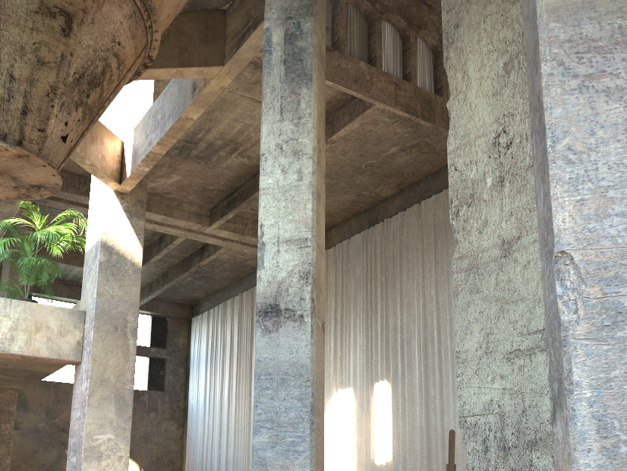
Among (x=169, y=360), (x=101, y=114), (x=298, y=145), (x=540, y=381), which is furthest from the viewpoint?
(x=169, y=360)

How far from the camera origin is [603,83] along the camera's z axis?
2.22 meters

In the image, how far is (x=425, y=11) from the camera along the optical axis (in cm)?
1468

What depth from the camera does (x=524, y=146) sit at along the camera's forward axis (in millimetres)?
3301

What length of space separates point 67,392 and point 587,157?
24.8m

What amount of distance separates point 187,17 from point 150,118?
6.06ft

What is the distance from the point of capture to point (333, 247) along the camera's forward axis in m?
19.6

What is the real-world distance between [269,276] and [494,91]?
148cm

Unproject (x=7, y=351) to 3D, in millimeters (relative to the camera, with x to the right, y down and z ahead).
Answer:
(-3891, 1451, 8247)

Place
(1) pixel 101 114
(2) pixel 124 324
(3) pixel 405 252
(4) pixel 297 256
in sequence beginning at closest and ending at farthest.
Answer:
(4) pixel 297 256 < (1) pixel 101 114 < (2) pixel 124 324 < (3) pixel 405 252

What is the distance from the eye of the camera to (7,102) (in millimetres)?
4220

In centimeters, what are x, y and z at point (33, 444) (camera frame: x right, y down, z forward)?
(-1004, 740, 2273)

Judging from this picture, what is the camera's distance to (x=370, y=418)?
1639 cm

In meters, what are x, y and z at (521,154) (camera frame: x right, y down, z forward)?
(0.99, -0.37, 3.30)

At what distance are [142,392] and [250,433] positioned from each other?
21.0 ft

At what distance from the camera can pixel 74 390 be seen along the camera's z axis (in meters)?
8.77

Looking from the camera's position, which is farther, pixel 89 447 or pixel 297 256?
pixel 89 447

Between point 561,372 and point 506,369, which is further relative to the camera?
point 506,369

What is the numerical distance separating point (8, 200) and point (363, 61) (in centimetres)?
709

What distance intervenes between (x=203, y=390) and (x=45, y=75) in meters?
21.9

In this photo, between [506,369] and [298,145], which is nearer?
[506,369]

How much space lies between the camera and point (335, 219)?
64.0ft

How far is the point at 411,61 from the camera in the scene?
45.8ft
